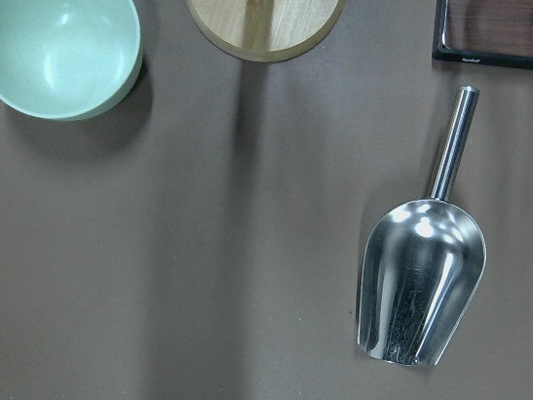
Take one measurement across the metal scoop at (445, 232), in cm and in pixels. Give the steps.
Physical size ≈ 8.0 cm
Opposite edges: (396, 209), (485, 251)
Size in the image = √((485 - 396)² + (251 - 209)²) = 98 px
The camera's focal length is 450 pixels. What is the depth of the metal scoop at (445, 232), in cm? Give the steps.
Depth = focal length × physical size / size in the image = 450 × 8.0 / 98 = 36.7 cm
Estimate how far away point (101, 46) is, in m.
0.411
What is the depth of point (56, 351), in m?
0.402
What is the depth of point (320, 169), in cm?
41.2
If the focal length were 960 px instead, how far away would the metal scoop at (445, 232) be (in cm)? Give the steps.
Depth = focal length × physical size / size in the image = 960 × 8.0 / 98 = 78.4 cm
